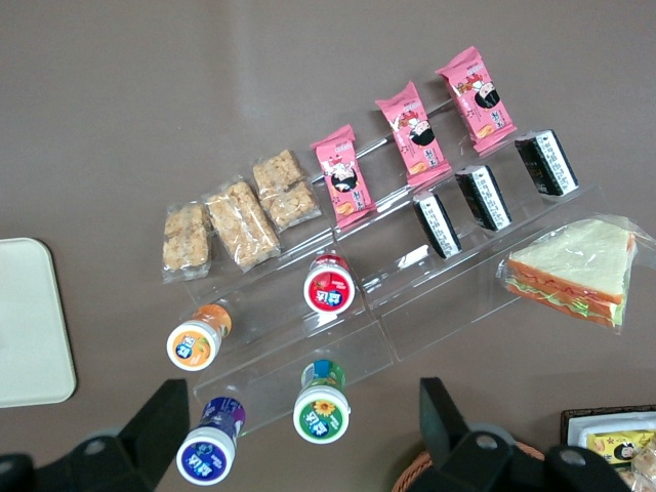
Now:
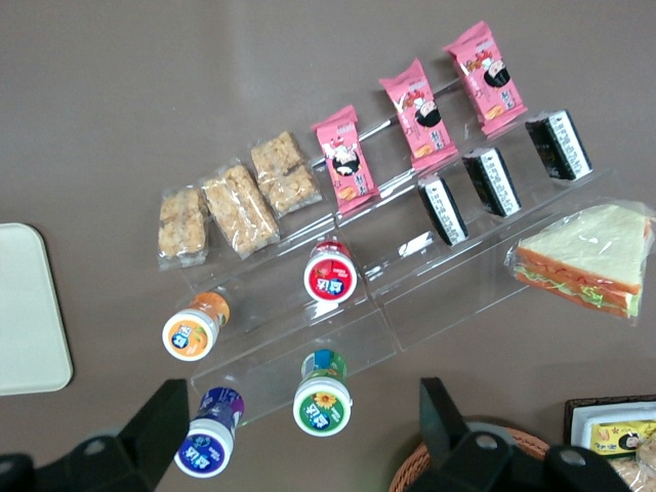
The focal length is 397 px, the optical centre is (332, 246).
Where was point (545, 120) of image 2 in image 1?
[533, 139]
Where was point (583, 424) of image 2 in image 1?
[579, 434]
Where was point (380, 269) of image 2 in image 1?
[379, 280]
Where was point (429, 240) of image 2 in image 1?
[426, 253]
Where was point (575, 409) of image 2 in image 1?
[571, 419]
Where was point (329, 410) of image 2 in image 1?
[328, 418]
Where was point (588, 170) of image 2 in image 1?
[575, 186]
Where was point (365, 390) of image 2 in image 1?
[363, 399]
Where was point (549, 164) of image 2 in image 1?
[538, 180]
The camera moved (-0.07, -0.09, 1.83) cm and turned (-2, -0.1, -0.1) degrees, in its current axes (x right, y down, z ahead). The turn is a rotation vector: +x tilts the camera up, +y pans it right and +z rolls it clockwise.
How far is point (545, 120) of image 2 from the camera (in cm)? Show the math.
In image 1: (533, 139)
Lens distortion: small
Corrected for the turn = (533, 139) rotated by (2, 0.1, 0.1) degrees = (536, 124)
Disparity in x = 536 - 545 = -9 px, too small to triangulate
Estimated depth ≈ 40.9 cm
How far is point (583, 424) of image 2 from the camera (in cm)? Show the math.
In image 1: (579, 434)
Lens distortion: small
Corrected for the turn = (579, 434) rotated by (2, 0.1, 0.1) degrees = (576, 418)
Disparity in x = 576 - 583 = -7 px, too small to triangulate
Estimated depth ≈ 59.6 cm
